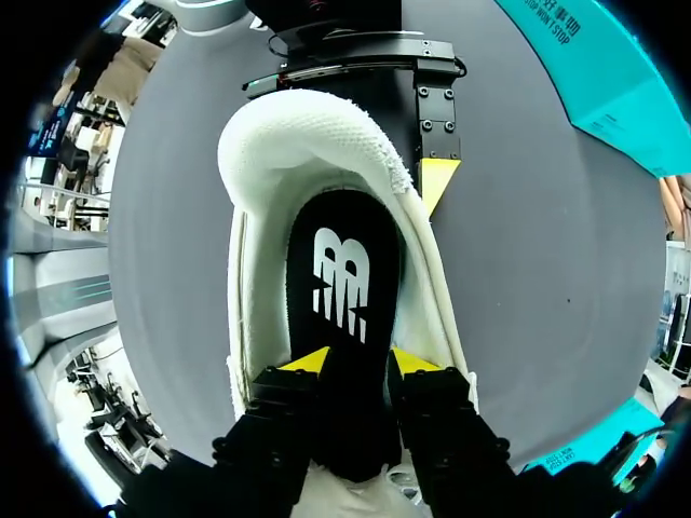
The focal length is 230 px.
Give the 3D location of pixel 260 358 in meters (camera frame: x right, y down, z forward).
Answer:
(-0.046, 0.042, 0.088)

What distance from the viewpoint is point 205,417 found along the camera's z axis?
18.9cm

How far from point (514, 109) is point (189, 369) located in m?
0.416

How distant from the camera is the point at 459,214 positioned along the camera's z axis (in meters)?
0.140

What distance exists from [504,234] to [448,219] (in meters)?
0.045

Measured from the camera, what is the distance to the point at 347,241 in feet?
0.359

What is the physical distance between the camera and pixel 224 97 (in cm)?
15.0

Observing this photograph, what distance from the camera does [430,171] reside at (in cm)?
10.3

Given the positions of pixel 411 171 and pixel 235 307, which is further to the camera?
pixel 411 171

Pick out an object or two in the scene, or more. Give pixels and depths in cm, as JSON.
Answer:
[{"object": "smooth black insole", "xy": [340, 281], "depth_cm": 11.4}]

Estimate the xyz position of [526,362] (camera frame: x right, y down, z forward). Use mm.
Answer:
(139, 82, 143)

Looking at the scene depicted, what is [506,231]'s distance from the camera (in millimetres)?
137

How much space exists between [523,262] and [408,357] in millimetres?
114

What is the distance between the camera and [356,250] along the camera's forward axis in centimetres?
11.1

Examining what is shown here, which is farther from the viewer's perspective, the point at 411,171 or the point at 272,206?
the point at 411,171

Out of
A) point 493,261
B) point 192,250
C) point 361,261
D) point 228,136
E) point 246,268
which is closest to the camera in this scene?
point 228,136

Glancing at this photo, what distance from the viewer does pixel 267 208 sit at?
0.077 meters

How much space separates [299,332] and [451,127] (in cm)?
13.6
